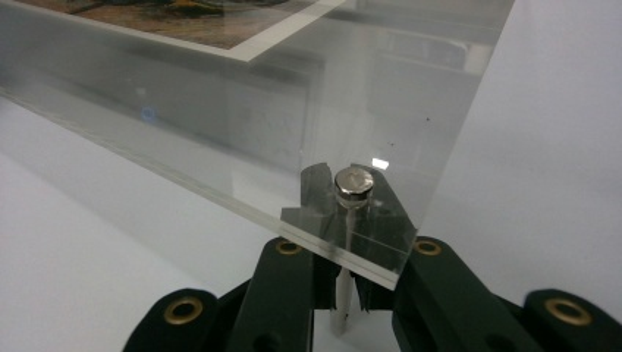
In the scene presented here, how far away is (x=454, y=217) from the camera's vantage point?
127 mm

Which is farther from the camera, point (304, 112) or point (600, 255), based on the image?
point (304, 112)

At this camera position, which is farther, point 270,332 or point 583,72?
point 583,72

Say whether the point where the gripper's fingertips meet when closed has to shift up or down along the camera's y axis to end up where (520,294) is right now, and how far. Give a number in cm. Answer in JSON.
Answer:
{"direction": "down", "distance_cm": 3.2}

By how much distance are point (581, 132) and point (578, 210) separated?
1.62 inches

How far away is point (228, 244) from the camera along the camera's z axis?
13.4 cm

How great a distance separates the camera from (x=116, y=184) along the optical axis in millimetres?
162

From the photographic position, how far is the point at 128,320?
0.404 feet

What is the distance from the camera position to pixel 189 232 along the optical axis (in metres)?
0.140

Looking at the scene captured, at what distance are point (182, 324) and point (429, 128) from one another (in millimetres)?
124

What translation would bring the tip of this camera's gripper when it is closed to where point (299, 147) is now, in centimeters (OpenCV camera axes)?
(-1.3, -2.2, 3.2)

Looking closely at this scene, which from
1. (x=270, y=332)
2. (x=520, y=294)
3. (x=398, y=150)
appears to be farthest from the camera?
(x=398, y=150)

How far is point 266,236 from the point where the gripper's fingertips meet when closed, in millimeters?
33

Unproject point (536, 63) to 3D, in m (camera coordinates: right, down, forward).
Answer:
(0.120, -0.060, 0.167)

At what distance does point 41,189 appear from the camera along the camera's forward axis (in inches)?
6.57

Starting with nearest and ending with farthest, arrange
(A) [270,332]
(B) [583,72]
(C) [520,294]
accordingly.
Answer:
(A) [270,332] < (C) [520,294] < (B) [583,72]

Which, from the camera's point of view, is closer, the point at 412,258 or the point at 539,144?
the point at 412,258

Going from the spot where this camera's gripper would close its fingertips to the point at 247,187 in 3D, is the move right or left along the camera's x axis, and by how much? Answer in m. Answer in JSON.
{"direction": "left", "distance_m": 0.035}

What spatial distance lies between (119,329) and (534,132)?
19.4 centimetres

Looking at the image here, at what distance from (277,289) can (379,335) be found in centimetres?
5.3

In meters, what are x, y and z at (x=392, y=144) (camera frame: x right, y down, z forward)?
(0.035, -0.014, 0.135)

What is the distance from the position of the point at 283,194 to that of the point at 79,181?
0.119m

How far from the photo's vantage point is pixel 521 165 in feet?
0.446

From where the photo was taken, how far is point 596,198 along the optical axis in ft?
0.405

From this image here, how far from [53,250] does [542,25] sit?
0.929 ft

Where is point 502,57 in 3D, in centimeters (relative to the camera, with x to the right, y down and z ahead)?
(10.6, -6.5, 17.3)

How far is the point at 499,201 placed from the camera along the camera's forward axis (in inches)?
5.05
